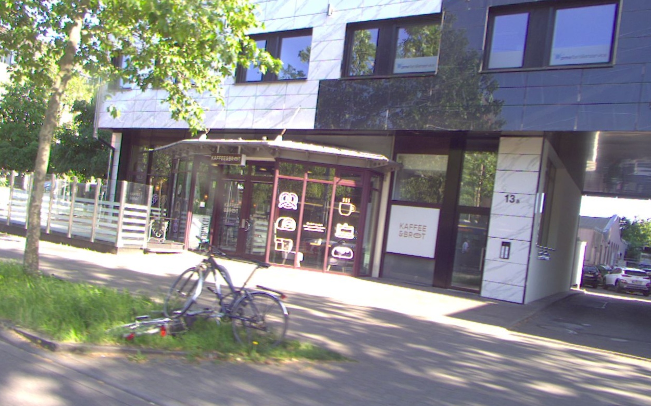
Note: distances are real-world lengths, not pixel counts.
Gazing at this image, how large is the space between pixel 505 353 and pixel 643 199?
18.2 meters

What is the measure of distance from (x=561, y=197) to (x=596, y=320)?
228 inches

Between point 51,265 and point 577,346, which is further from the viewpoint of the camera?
point 51,265

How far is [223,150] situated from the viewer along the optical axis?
53.3 feet

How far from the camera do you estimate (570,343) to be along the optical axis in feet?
28.8

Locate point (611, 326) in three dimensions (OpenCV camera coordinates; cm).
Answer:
(666, 278, 1179)

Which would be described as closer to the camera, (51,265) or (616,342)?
(616,342)

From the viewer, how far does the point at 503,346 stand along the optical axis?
25.3ft

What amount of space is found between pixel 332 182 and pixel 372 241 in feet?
7.33

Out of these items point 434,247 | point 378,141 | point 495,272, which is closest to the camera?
point 495,272

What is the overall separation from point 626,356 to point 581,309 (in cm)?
775

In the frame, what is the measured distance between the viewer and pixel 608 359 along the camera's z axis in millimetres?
7722

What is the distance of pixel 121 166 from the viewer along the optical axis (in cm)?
2198

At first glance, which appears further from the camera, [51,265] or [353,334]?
[51,265]

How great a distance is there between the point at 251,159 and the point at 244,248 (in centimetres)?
272

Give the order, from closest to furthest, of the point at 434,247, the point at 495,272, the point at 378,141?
the point at 495,272, the point at 434,247, the point at 378,141

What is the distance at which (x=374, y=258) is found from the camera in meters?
15.5

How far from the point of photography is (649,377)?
270 inches

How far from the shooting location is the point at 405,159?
1623 centimetres

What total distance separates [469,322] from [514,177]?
535 cm

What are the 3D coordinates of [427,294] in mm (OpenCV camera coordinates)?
(2629, 2279, 13128)

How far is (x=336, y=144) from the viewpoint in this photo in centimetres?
1667

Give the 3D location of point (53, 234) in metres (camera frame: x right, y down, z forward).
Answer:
(-8.62, 0.97, 16.31)
